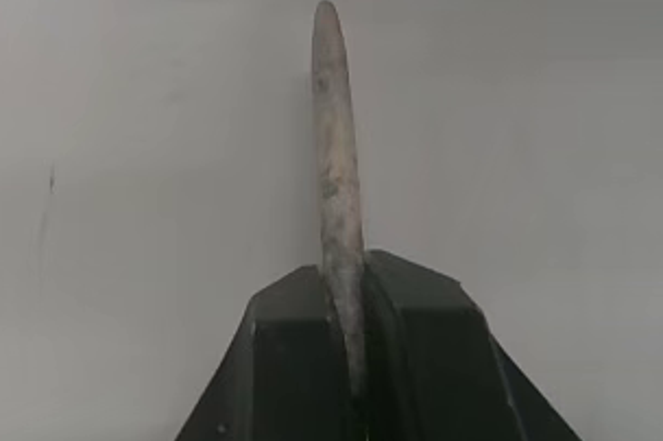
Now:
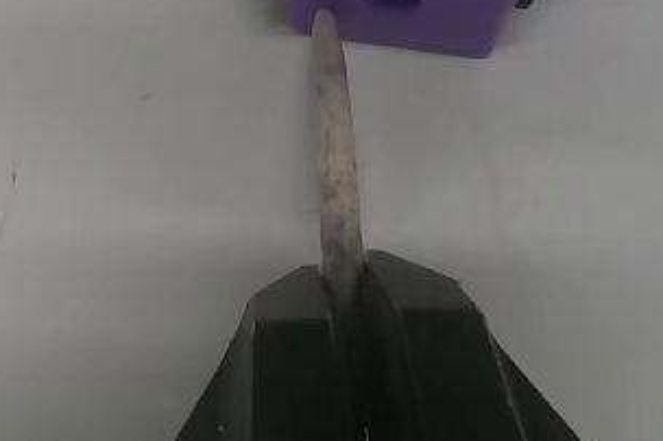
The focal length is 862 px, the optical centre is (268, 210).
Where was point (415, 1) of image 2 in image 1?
moved
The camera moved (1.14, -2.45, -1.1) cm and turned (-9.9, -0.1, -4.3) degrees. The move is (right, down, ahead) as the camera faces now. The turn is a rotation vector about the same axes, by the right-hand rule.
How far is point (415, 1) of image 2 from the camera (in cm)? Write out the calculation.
Match in image 1: it moved, so can't triangulate
Estimated depth ≈ 10.7 cm
